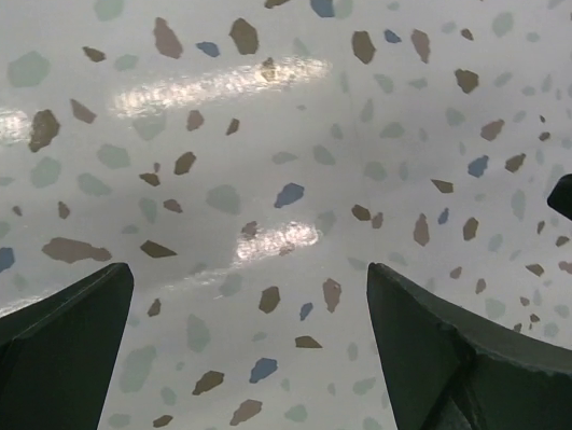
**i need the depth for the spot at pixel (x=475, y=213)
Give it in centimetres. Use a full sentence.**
Seen from the camera, the spot at pixel (x=475, y=213) lies at a depth of 28.6 cm.

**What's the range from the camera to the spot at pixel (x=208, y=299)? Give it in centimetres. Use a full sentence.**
Measured from the camera, the spot at pixel (x=208, y=299) is 22.9 cm away.

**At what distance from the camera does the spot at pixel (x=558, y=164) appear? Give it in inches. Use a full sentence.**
The spot at pixel (x=558, y=164) has a depth from the camera of 12.1 in.

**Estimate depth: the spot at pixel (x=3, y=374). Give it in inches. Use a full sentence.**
The z-distance from the camera to the spot at pixel (x=3, y=374) is 3.0 in.

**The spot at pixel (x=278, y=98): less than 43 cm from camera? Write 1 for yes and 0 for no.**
1

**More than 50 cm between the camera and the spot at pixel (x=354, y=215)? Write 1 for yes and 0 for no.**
0

